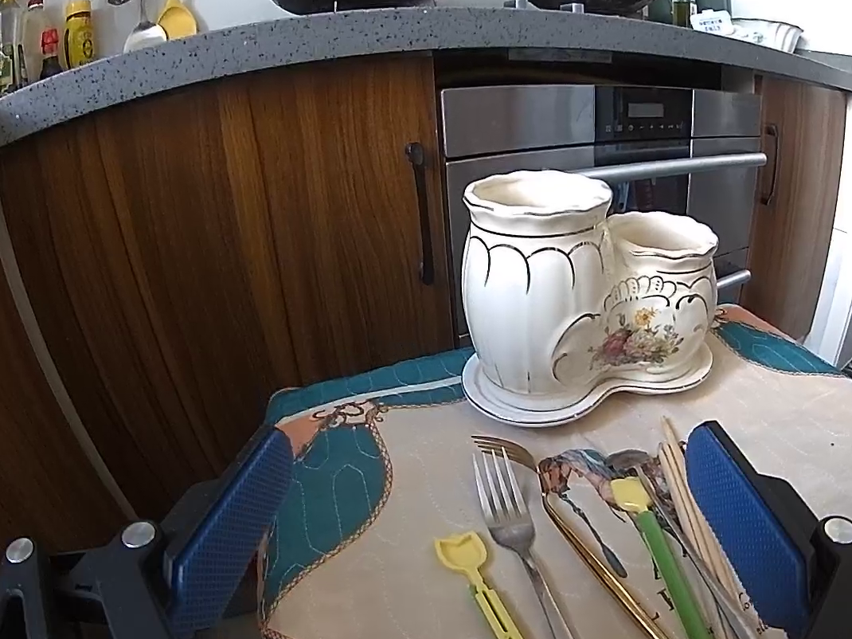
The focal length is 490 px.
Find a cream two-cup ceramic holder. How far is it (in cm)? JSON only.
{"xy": [587, 299], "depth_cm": 26.5}
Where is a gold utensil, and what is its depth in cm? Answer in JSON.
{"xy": [619, 586], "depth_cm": 20.1}
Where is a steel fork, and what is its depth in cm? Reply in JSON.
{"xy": [510, 530], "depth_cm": 24.2}
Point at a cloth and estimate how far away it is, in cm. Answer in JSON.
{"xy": [372, 570], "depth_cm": 21.7}
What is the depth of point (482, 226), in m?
0.27
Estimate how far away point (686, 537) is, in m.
0.22
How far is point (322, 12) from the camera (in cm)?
61.1
